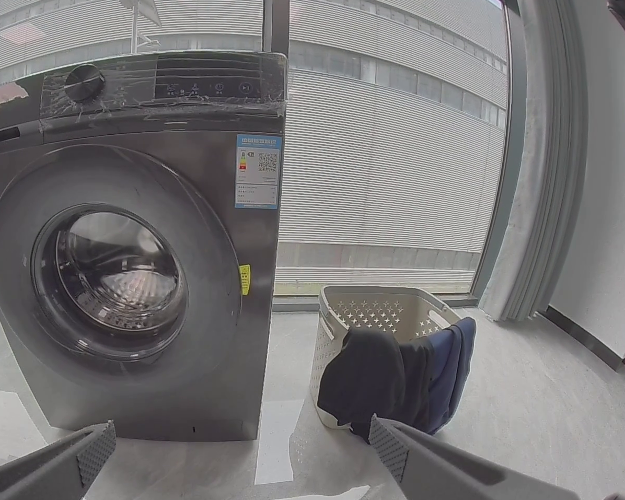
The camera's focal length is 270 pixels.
1. The surface at (48, 135) — depth (cm)? Roughly is fine. Answer in a sentence.
The depth is 27 centimetres.
2. What's the camera's distance to the surface at (336, 180) (cm)? Roughly is fine. Tell me briefly.
Estimated at 128 centimetres.
3. What distance separates the washing machine @ (138, 245) from the camera (cm)? Roughly is fine. Tell me briefly.
Close to 37 centimetres.
4. How distant is the surface at (169, 299) from the surface at (354, 246) (cm)? Roughly is fine. Tell me briefly.
Straight line: 110 centimetres.
5. Is the surface at (141, 245) more than 22 centimetres from where the picture was taken?
Yes
6. Can you see whether the surface at (464, 197) or the surface at (169, 299) is farther from the camera? Tell me briefly.
the surface at (464, 197)
7. In this picture, how far from the camera is the surface at (67, 298) (cm)? Roughly is fine. Tell me briefly.
36 centimetres, roughly.
